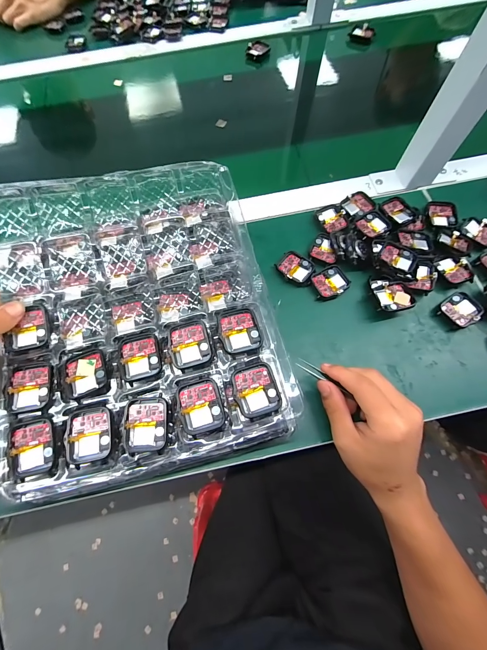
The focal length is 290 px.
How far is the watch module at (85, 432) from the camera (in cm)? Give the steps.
Endpoints: (88, 409), (88, 463)
Actual size ≈ 4.6 cm
Apparent size = 463 − 409 = 54 px
Distance from the camera = focal length × actual size ÷ apparent size = 290 × 4.6 ÷ 54 = 24.7 cm
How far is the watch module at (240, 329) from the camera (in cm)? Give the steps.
Endpoints: (233, 312), (245, 352)
Actual size ≈ 3.9 cm
Apparent size = √((245 − 233)² + (352 − 312)²) = 42 px
Distance from the camera = focal length × actual size ÷ apparent size = 290 × 3.9 ÷ 42 = 26.9 cm
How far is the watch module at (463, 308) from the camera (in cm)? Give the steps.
Endpoints: (446, 298), (476, 322)
Actual size ≈ 4.6 cm
Apparent size = √((476 − 446)² + (322 − 298)²) = 38 px
Distance from the camera = focal length × actual size ÷ apparent size = 290 × 4.6 ÷ 38 = 35.1 cm
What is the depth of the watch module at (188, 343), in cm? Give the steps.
Endpoints: (185, 324), (195, 366)
Actual size ≈ 4.0 cm
Apparent size = √((195 − 185)² + (366 − 324)²) = 43 px
Distance from the camera = focal length × actual size ÷ apparent size = 290 × 4.0 ÷ 43 = 27.0 cm
